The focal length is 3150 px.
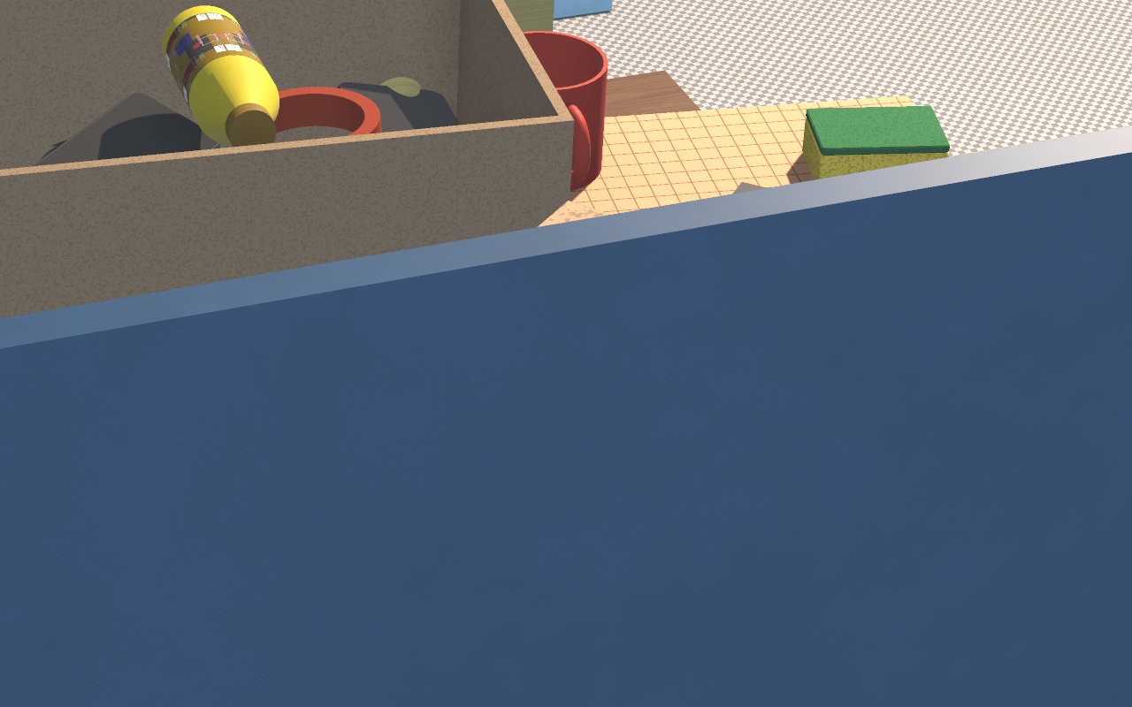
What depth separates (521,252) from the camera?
48.32 inches

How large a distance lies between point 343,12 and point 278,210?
10.65 inches

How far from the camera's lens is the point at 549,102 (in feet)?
6.58

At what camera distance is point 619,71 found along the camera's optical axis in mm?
3998

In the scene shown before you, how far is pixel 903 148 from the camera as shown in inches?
88.70

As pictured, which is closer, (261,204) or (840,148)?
(261,204)

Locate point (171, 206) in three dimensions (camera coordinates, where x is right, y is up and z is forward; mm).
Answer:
(-243, 90, 1937)

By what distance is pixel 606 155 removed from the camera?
229.6cm

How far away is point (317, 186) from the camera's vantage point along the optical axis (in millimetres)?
1958

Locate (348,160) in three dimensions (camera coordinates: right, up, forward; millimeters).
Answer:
(-135, 120, 1954)

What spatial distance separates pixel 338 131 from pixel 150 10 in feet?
0.56

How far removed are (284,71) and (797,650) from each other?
914mm

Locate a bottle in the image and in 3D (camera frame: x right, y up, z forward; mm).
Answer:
(221, 77), at (-217, 174, 1986)

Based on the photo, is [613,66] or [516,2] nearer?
[516,2]

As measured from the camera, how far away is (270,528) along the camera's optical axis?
1246 millimetres

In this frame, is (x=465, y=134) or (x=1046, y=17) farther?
(x=1046, y=17)

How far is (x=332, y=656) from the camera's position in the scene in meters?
1.29

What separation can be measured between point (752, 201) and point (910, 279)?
0.08 m
